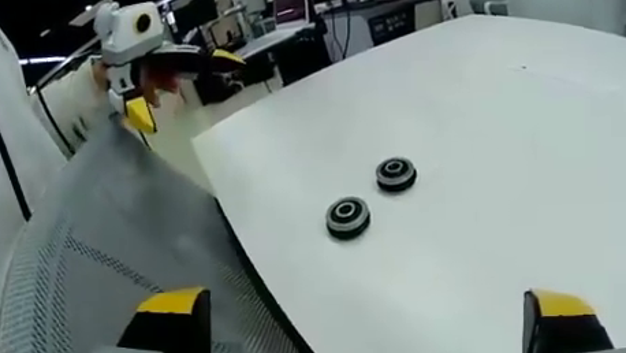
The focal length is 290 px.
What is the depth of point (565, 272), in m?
0.173
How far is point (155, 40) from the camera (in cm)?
27.2
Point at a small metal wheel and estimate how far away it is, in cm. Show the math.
Location: (347, 218)
Edge pixels: (325, 218), (369, 218)
Size in pixels = 369 - 325 = 44 px
True size ≈ 4.3 cm
Depth = focal length · true size / size in pixels = 290 · 4.3 / 44 = 28.3 cm
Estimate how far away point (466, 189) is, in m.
0.283
